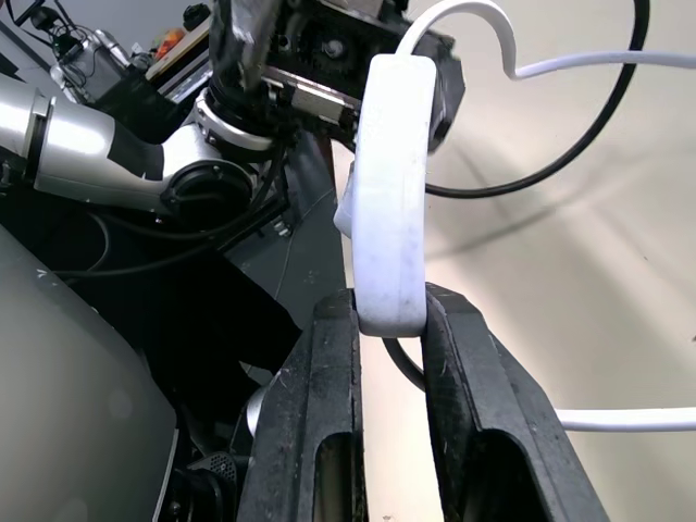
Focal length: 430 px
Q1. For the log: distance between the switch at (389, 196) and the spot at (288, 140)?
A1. Roughly 25.6 centimetres.

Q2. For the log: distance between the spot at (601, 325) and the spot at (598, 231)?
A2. Roughly 5.7 centimetres.

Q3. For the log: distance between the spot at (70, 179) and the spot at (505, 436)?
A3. Roughly 31.9 centimetres.

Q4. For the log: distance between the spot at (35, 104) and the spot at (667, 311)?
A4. Roughly 36.8 centimetres.

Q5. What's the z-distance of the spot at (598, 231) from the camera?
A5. Roughly 22.8 centimetres.

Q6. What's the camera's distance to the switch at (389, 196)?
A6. Roughly 8.3 centimetres.

